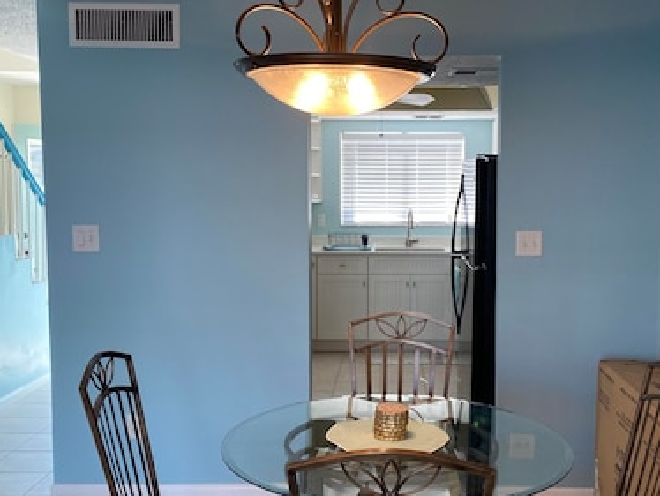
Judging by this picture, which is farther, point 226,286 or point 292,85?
point 226,286

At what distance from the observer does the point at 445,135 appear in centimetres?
738

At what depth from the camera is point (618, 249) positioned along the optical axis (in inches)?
143

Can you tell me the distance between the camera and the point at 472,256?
4.32 metres

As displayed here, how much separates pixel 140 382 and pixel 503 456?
2.03 metres

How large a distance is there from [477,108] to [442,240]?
1.25m

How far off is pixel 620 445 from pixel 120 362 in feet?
7.50

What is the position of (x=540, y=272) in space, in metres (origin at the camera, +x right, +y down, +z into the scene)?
(0.96, 0.11, 3.68)

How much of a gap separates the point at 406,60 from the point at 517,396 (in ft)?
7.28

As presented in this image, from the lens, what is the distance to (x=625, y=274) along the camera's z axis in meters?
3.63

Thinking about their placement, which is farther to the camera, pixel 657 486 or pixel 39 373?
pixel 39 373

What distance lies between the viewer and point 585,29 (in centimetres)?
358

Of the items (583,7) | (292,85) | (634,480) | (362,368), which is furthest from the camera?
(362,368)

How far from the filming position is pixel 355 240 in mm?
7458

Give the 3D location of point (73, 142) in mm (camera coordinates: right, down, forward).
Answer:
(-1150, -475, 3800)

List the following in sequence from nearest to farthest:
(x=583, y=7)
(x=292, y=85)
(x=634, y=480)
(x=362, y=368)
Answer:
(x=292, y=85), (x=634, y=480), (x=583, y=7), (x=362, y=368)

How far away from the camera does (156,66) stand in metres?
3.75

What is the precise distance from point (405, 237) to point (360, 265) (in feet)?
2.61

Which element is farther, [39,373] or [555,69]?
[39,373]

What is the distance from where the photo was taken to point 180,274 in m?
3.83

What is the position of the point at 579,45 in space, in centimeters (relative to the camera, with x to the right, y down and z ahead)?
(111, -90, 359)

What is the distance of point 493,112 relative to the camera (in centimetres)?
693

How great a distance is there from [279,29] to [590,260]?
1.73 m
